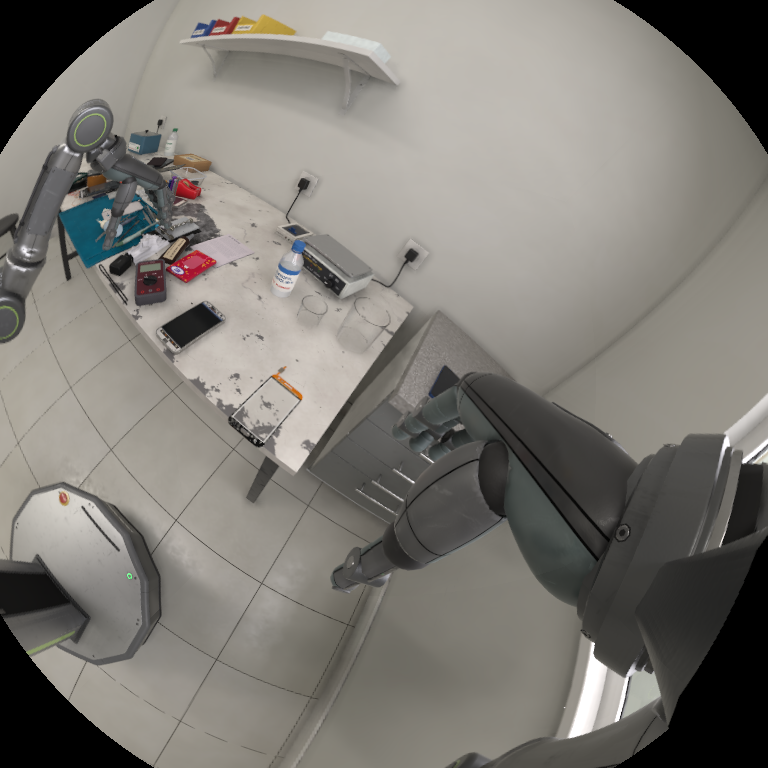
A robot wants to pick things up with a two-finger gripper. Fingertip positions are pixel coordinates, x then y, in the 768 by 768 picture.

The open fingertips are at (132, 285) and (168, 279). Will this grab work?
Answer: Yes

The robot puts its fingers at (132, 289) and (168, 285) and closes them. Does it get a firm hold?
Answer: Yes

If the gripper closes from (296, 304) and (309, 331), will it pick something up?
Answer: Yes

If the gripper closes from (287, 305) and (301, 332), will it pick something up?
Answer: No

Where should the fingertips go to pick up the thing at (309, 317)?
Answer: [[292, 310], [323, 327]]

